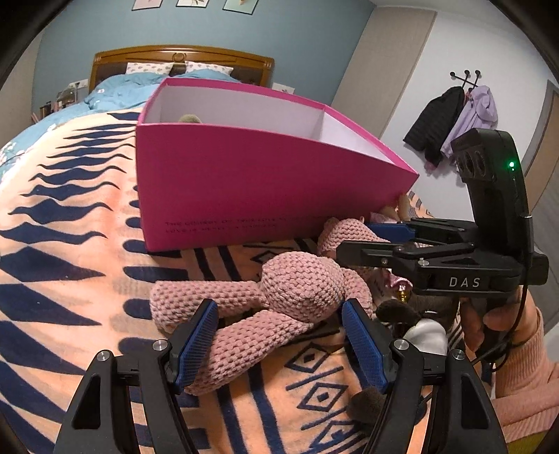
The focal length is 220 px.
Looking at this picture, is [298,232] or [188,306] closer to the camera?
[188,306]

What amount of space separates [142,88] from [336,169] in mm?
1474

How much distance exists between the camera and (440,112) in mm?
967

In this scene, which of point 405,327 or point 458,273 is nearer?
point 458,273

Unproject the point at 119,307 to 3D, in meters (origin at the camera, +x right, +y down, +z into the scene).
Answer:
(-0.111, 0.043, 0.114)

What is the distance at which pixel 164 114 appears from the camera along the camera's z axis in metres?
0.248

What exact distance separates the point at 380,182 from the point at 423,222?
61mm

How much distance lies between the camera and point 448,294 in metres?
0.098

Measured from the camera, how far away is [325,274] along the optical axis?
127mm

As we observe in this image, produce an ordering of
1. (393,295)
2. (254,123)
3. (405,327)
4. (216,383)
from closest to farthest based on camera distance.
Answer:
(216,383)
(405,327)
(393,295)
(254,123)

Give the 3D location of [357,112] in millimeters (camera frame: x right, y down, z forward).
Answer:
(774, -1359, 1775)

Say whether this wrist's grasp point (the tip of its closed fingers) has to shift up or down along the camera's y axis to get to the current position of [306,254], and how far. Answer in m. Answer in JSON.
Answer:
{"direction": "up", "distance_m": 0.030}

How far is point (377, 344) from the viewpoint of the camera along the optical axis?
0.240 ft

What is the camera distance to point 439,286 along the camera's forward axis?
0.099 meters

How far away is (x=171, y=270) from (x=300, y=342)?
0.111m

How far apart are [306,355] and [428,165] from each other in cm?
169.8

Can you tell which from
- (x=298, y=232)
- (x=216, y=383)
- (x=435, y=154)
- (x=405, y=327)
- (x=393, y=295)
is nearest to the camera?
(x=216, y=383)

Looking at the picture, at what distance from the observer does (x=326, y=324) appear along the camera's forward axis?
15.5 cm

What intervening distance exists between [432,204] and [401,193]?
4.750ft

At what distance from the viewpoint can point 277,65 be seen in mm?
1598

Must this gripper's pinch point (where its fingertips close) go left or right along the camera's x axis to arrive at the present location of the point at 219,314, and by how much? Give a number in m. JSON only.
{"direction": "left", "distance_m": 0.036}

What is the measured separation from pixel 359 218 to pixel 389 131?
1.820m

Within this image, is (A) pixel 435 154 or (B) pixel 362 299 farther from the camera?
(A) pixel 435 154

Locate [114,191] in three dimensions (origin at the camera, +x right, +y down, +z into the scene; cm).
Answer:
(-17.5, -5.7, 17.2)

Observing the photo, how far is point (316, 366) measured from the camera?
0.136m

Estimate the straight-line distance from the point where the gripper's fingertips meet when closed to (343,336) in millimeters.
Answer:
67

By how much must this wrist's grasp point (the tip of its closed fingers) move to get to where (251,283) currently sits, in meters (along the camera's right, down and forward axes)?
(-0.018, -0.012, 0.002)
